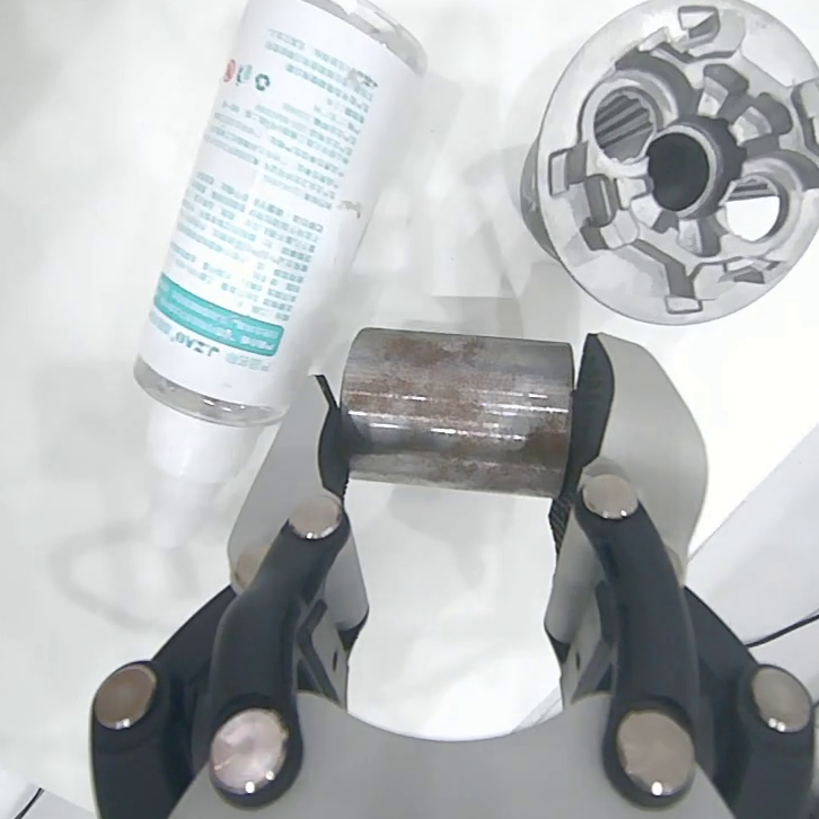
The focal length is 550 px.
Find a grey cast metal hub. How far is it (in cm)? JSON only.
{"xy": [692, 105], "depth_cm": 9.6}
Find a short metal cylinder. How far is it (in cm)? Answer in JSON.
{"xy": [436, 411], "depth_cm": 11.1}
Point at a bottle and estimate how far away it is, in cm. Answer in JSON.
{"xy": [320, 76], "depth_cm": 10.4}
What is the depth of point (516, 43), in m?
0.140
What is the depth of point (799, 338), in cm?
17.0
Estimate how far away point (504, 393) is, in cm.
11.1
